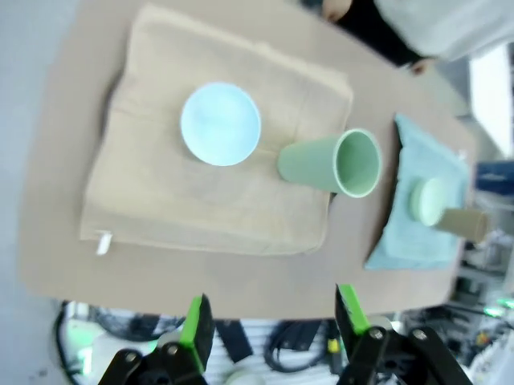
Q1. Does a 5 centimeters opening suffice to grasp the blue bowl across its width? Format: JSON
A1. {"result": false}

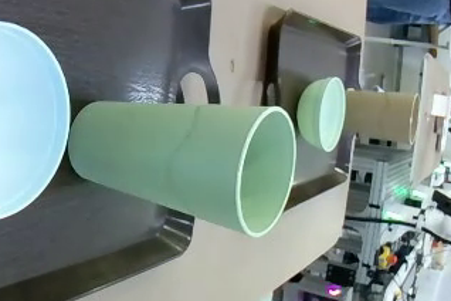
Q2. Does a 5.5 centimeters opening suffice to grasp the light green cup across its width? Format: JSON
A2. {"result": false}

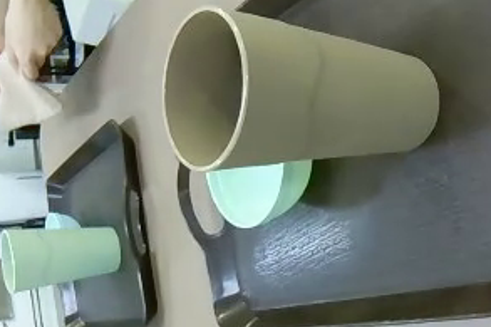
Q3. Does a 4 centimeters opening suffice to grasp the tan cup across its width? Format: JSON
A3. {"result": false}

